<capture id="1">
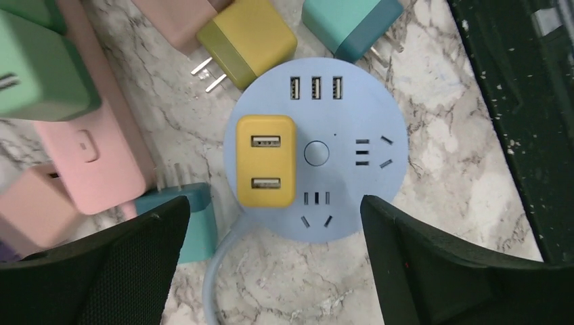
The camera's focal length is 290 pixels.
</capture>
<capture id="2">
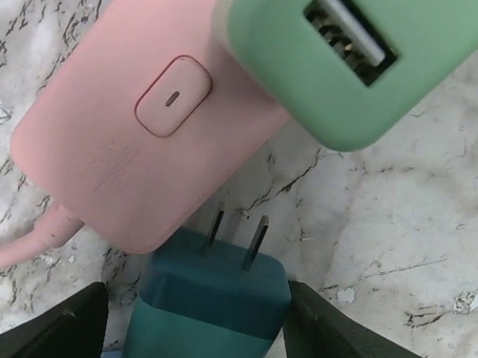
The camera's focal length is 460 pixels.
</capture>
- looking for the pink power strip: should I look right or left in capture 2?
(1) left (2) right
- 1
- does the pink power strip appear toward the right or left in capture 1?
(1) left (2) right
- 1
